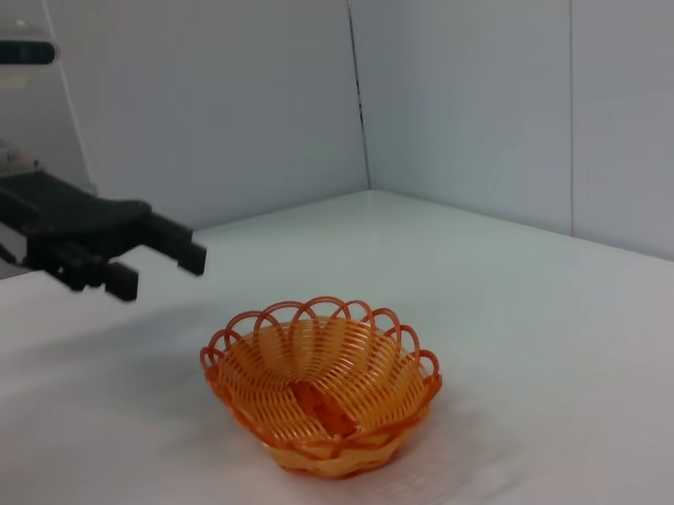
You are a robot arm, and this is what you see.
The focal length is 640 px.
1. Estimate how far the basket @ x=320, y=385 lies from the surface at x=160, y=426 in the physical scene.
The distance is about 10.4cm.
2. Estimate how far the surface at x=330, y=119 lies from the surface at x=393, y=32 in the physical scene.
The distance is about 16.2cm.
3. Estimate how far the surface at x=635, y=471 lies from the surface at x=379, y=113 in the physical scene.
The distance is about 70.3cm.
